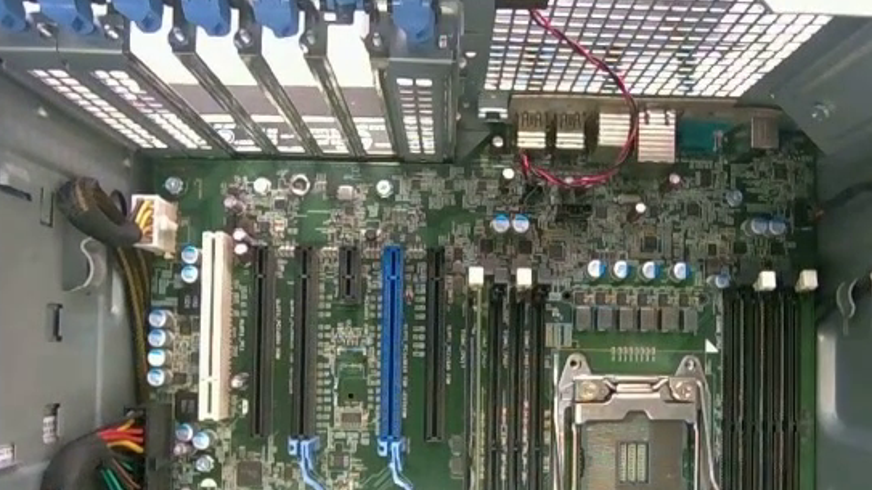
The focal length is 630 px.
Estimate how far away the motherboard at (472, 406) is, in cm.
30.3
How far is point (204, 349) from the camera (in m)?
0.286
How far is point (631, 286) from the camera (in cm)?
30.7
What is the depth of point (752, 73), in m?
0.247
